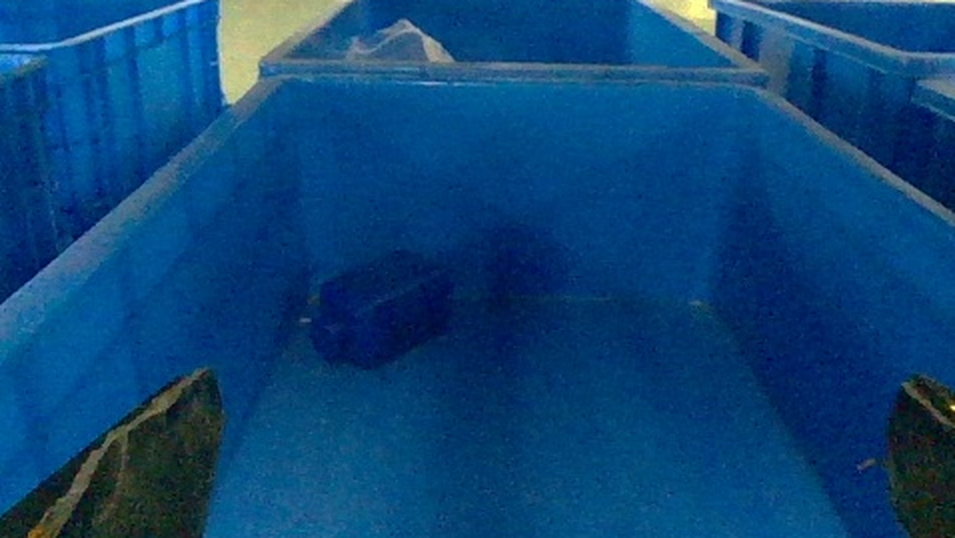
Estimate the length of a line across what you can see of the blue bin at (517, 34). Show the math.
Physical span ≈ 34.2 cm
Endpoints: (309, 31), (712, 38)
Span in pixels = sqrt((712 - 309)^2 + (38 - 31)^2) = 403 px
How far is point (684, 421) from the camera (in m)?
0.452
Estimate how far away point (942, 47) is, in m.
0.992
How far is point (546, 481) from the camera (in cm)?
41.2
